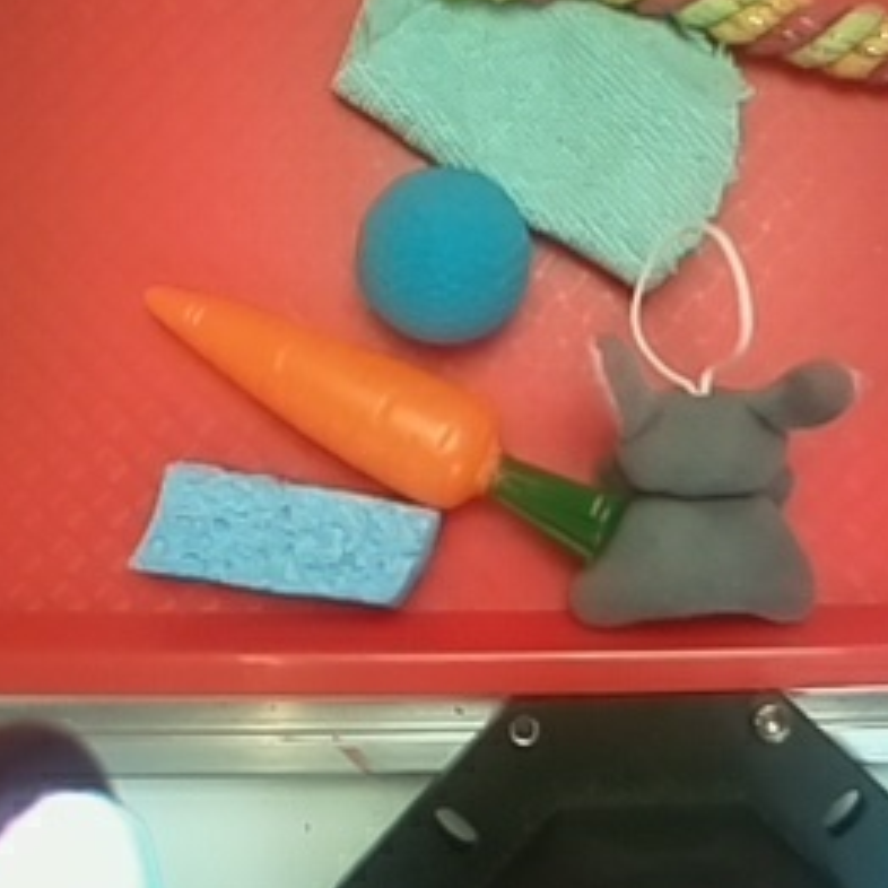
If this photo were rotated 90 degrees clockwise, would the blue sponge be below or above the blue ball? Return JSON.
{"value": "above"}
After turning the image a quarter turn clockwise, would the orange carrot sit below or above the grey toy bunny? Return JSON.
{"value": "above"}
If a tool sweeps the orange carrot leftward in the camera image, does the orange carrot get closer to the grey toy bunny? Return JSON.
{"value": "no"}
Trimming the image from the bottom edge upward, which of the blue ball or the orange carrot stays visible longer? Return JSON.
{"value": "the blue ball"}
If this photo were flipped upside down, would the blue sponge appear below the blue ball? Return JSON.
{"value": "no"}
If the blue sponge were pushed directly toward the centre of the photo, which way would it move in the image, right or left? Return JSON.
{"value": "right"}
